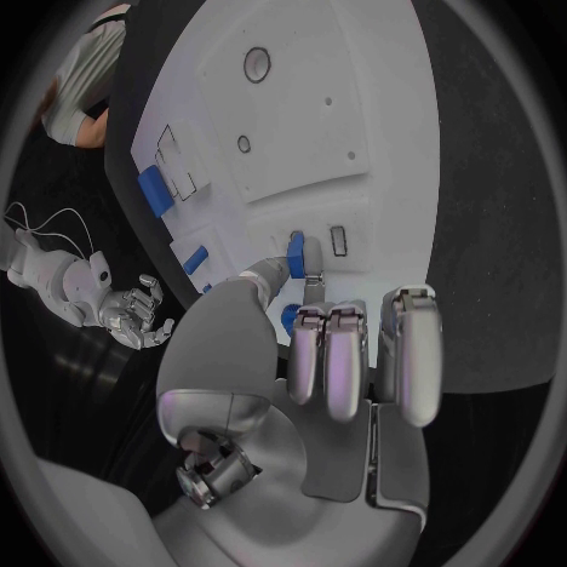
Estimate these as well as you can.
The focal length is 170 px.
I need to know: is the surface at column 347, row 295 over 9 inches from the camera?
No
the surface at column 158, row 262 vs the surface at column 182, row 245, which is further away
The surface at column 158, row 262
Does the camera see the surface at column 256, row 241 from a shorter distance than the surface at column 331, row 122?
No
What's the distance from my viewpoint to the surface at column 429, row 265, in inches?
4.2 inches
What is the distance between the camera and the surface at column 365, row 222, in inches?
4.2 inches
